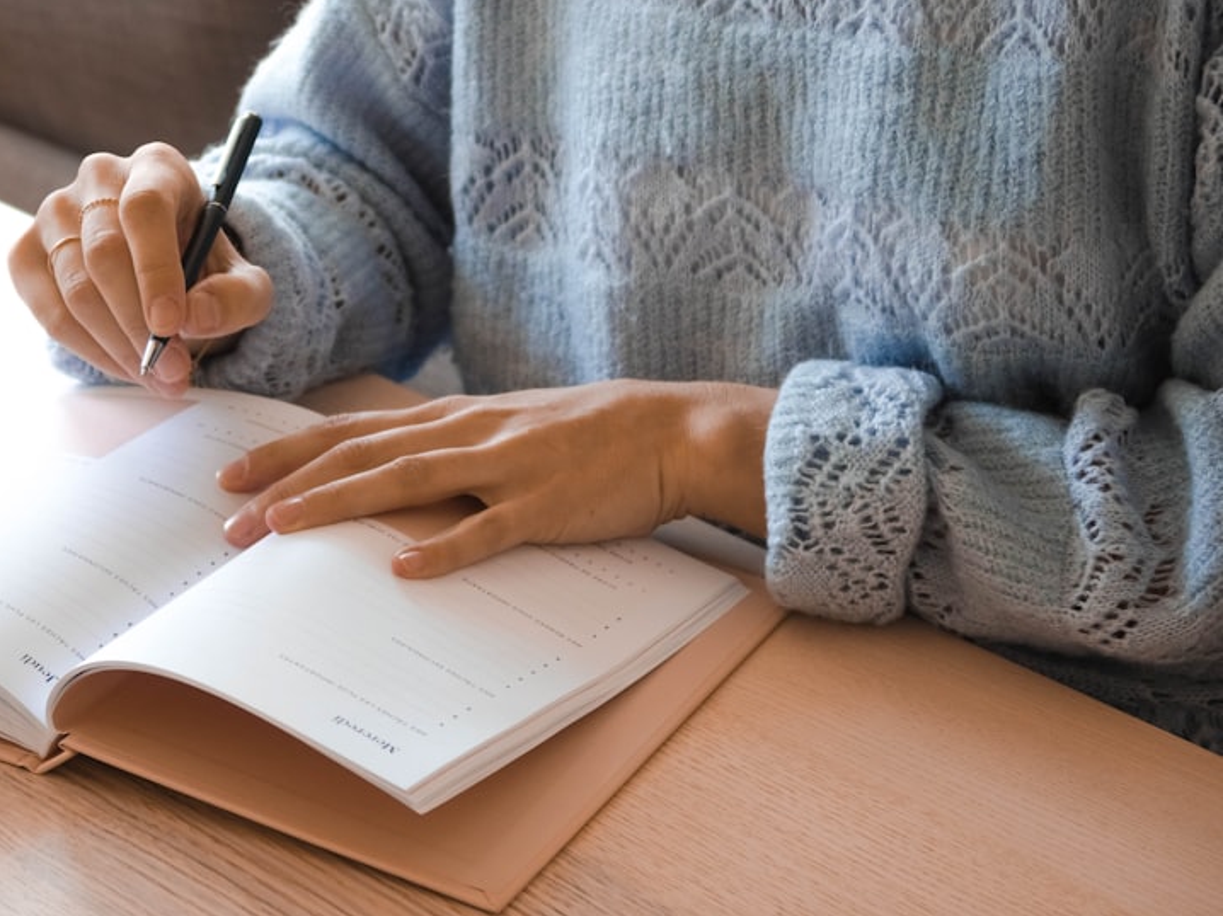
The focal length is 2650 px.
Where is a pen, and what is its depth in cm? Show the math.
Location: (210, 217)
Opposite edges: (145, 373), (254, 114)
Apparent size = sqrt((254 - 145)**2 + (373 - 114)**2) = 281 px
Actual size ~ 9.7 cm
Distance = focal length * actual size / apparent size = 2650 * 9.7 / 281 = 91.5 cm
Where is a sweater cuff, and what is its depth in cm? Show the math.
Location: (845, 487)
Opposite edges: (835, 617), (855, 365)
Apparent size = sqrt((855 - 835)**2 + (617 - 365)**2) = 253 px
Actual size ~ 7.5 cm
Distance = focal length * actual size / apparent size = 2650 * 7.5 / 253 = 78.6 cm
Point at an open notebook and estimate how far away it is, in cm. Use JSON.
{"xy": [227, 637], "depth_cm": 73.8}
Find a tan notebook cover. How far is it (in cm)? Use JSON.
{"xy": [336, 797], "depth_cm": 72.6}
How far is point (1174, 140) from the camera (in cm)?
81.5
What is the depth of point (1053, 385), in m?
0.866
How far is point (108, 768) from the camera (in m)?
0.746
